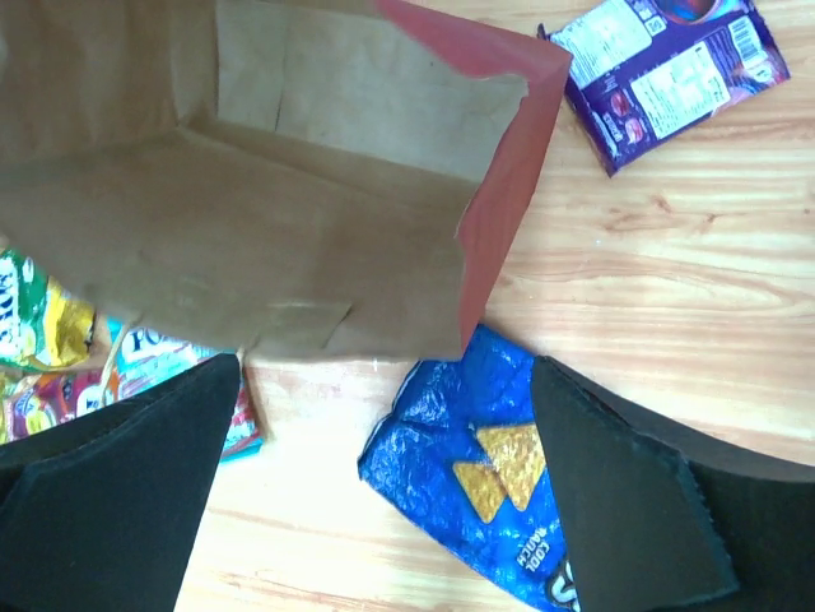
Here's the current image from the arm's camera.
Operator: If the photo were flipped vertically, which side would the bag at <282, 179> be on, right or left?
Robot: left
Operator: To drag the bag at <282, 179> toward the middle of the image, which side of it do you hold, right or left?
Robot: right
